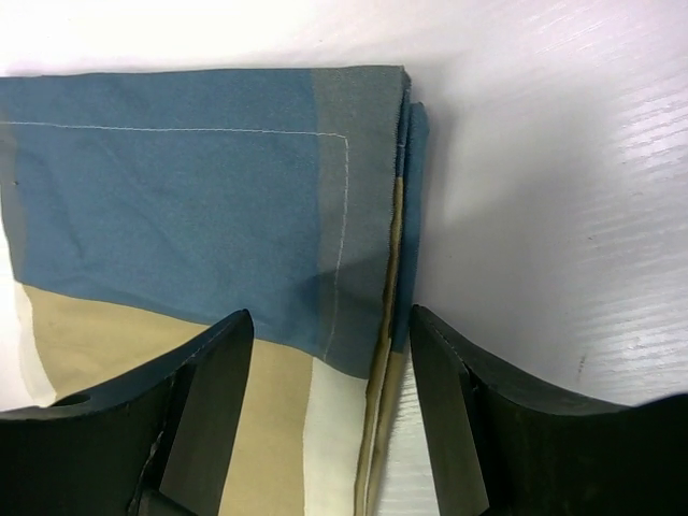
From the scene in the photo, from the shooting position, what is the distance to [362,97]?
140mm

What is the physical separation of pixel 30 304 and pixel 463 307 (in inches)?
9.52

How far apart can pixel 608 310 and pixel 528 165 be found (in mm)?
51

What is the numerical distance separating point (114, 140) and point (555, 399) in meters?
0.195

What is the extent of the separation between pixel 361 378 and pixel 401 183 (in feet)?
0.237

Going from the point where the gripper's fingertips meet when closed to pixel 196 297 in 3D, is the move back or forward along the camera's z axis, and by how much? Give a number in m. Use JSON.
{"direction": "forward", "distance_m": 0.035}

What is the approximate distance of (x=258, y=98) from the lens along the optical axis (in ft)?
0.518

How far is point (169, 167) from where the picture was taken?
0.176m

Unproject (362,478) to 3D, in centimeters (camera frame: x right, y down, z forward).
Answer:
(0.7, 8.7, 16.8)

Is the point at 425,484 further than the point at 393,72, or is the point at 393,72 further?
the point at 425,484

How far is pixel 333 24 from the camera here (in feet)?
0.493

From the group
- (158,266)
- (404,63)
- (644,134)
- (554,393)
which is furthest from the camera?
(158,266)

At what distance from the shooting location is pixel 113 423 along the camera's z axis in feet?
0.198

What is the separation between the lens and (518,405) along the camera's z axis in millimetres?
64

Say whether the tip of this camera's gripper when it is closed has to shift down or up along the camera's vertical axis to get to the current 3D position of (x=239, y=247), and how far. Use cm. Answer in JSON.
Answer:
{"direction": "up", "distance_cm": 2.5}

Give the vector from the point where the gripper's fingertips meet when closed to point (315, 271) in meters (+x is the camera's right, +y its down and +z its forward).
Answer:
(-0.006, -0.015, 0.009)

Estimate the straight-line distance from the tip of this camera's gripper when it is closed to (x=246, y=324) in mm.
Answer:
30

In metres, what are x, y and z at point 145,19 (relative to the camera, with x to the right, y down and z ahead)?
(-0.090, -0.109, 0.190)

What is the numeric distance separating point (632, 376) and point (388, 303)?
0.079 meters

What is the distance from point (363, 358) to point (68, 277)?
0.165 m

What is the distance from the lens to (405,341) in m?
0.155

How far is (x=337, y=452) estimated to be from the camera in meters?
0.179

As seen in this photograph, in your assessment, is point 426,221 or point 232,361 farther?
point 426,221

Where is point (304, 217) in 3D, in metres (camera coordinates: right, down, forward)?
(-0.015, -0.016, 0.157)

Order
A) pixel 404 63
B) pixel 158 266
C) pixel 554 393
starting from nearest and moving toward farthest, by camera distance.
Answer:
pixel 554 393
pixel 404 63
pixel 158 266

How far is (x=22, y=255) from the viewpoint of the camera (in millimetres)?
233
